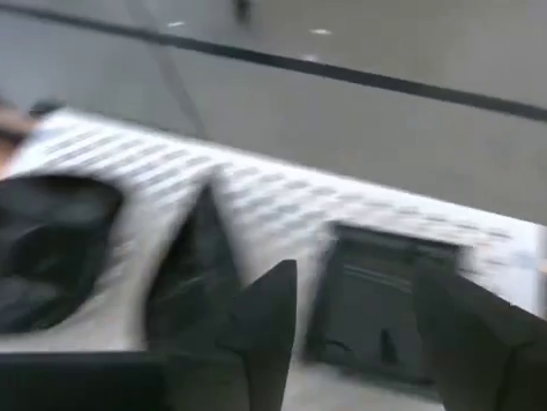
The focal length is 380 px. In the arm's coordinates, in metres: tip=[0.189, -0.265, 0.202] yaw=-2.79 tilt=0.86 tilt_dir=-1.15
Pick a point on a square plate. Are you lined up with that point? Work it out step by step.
Square plate: pixel (382, 306)
Where the gripper would land if it went straight down: (357, 322)
Error right in the image ≈ 0.011 m
Error up in the image ≈ 0.008 m
Image right, in the arm's axes = (cos(yaw), sin(yaw)) = (cos(-2.79), sin(-2.79)) = (-0.939, -0.344)
Image up, in the arm's axes = (-sin(yaw), cos(yaw)) = (0.344, -0.939)
Move = error right * image right + error up * image up = 0.011 * (-0.939, -0.344) + 0.008 * (0.344, -0.939) = (-0.008, -0.011) m
Target = tip + move = (0.189, -0.265) + (-0.008, -0.011) = (0.181, -0.276) m
Distance to move = sqrt((-0.008)^2 + (-0.011)^2) = 0.014 m
Lined up (within 0.02 m)? 0.014 < 0.02, so yes
